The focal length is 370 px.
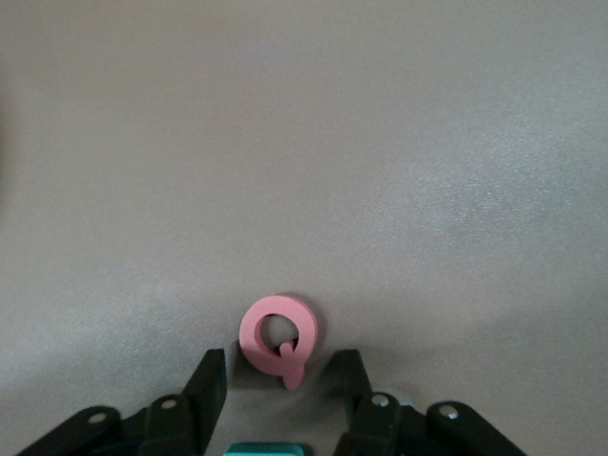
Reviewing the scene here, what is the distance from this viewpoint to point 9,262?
0.599ft

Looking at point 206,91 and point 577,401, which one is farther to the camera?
point 206,91

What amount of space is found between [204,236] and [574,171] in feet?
0.529

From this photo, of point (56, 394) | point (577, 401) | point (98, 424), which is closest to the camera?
point (98, 424)

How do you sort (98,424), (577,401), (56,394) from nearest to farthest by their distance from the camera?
(98,424)
(577,401)
(56,394)

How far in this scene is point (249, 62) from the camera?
178 millimetres

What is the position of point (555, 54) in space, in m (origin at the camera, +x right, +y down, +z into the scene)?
(0.109, -0.075, 0.158)

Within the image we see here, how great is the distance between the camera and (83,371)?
0.170m

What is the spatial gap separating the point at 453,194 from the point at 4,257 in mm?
216

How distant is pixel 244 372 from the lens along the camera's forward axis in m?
0.160

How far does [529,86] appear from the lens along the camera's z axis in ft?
0.519

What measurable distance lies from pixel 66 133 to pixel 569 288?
9.50 inches

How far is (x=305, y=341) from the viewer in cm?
15.1

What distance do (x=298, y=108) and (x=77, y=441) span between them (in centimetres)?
14.6

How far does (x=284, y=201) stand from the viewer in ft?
0.547

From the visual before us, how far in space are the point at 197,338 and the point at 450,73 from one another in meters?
0.163

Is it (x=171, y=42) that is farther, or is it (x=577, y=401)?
(x=171, y=42)

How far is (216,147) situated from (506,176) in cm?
12.9

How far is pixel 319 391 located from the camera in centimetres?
15.5

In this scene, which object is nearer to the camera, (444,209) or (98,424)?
(98,424)

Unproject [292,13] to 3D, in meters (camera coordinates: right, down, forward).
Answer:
(-0.006, -0.103, 0.178)

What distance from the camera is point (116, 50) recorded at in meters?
0.190

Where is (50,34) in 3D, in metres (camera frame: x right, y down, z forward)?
(-0.135, -0.103, 0.197)
